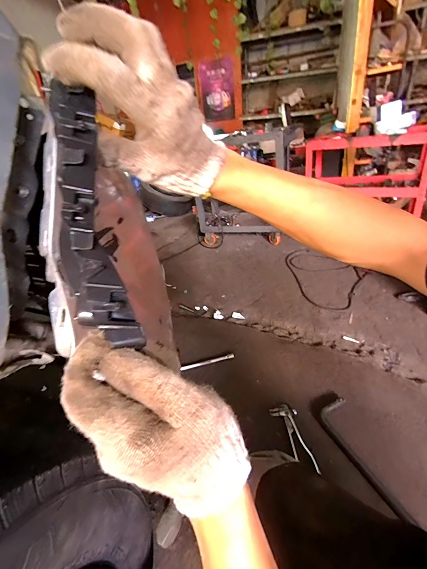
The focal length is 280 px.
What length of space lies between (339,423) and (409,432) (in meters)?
0.198

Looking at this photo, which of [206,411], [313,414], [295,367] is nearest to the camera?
[206,411]

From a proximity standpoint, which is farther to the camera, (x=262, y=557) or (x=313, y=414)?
(x=313, y=414)

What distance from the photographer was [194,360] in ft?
4.175

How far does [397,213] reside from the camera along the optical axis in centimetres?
29.9

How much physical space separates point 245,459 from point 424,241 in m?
0.264

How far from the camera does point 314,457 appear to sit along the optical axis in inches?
32.72

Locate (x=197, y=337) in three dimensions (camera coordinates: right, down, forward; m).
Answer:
(-0.076, 0.263, 1.386)

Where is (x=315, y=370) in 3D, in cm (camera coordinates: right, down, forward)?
(41.5, 35.0, 113.9)

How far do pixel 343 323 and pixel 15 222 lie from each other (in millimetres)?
1529

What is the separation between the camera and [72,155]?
19.2 cm

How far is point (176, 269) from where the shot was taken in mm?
2338

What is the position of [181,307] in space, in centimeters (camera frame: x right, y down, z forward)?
(-21.4, 15.2, 188.1)

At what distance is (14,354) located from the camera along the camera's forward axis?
226mm

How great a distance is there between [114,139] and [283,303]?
158.5 cm

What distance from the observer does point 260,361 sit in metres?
1.205

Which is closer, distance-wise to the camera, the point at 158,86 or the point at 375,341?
the point at 158,86

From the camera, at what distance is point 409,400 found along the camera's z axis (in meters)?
0.975

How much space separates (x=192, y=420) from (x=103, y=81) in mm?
234

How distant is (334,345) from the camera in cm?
138.8

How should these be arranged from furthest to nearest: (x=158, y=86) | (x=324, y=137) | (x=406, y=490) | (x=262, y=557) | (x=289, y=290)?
(x=324, y=137)
(x=289, y=290)
(x=406, y=490)
(x=158, y=86)
(x=262, y=557)

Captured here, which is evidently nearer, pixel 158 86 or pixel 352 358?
pixel 158 86

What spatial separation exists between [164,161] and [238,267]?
6.681 ft
